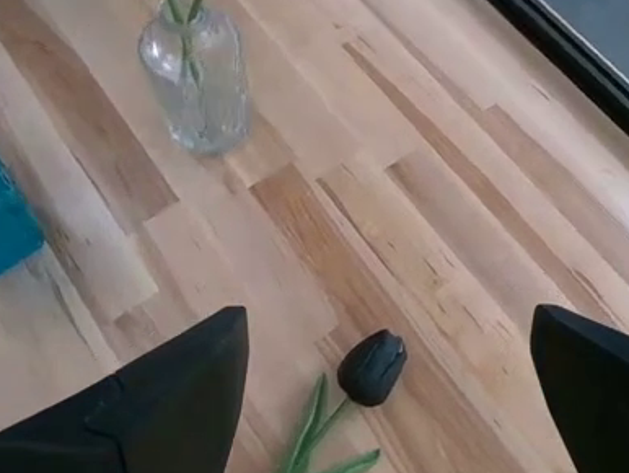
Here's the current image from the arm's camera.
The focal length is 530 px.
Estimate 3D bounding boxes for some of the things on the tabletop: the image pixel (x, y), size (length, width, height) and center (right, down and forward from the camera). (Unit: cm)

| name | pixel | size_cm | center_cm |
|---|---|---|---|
| clear glass vase | [196, 70] | [5.9, 4.6, 10.0] | [-7.5, -9.6, 35.8] |

